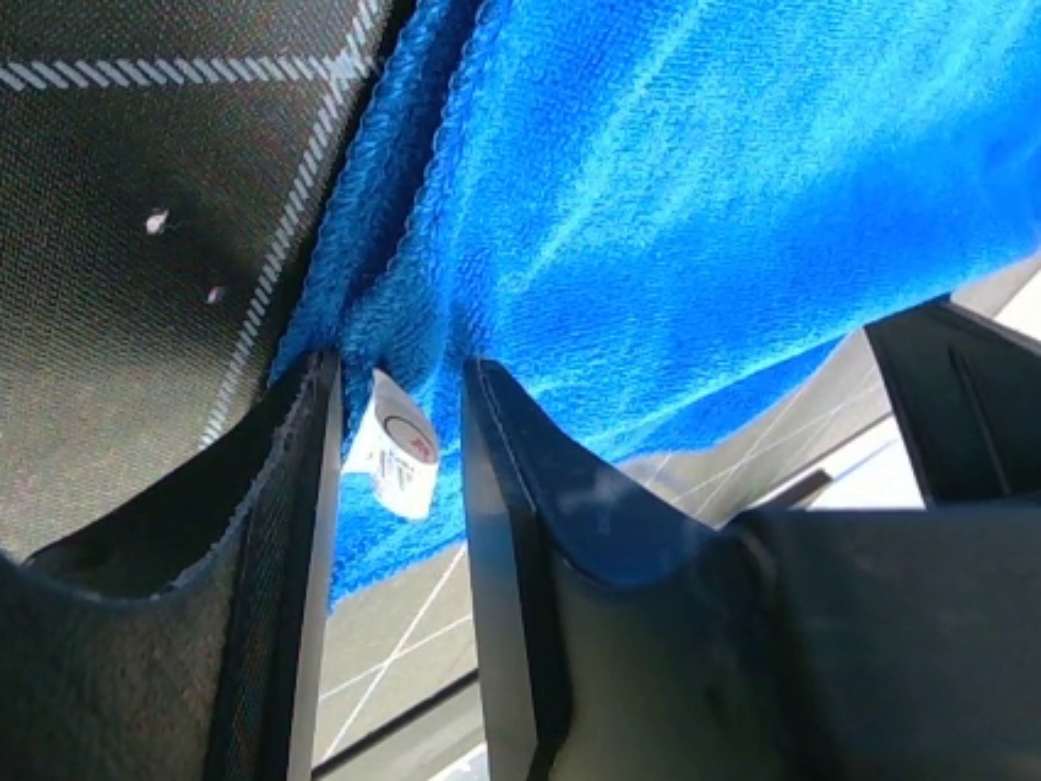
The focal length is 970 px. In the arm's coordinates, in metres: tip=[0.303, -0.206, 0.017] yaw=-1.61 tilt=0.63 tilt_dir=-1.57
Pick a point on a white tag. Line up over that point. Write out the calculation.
White tag: at (395, 449)
Where the gripper would land: (394, 370)
Gap right in the image ≈ -0.006 m
Gap up in the image ≈ -0.005 m
Image right, in the arm's axes = (cos(yaw), sin(yaw)) = (cos(-1.61), sin(-1.61)) = (-0.039, -0.999)
Image up, in the arm's axes = (-sin(yaw), cos(yaw)) = (0.999, -0.039)
Move = gap right × image right + gap up × image up = -0.006 × (-0.039, -0.999) + (-0.005) × (0.999, -0.039) = (-0.005, 0.006) m
Goal = tip + move = (0.303, -0.206) + (-0.005, 0.006) = (0.298, -0.200) m
Length of the move = √((-0.005)² + 0.006²) = 0.008 m
Already lined up (within 0.02 m)? 0.008 < 0.02, so yes
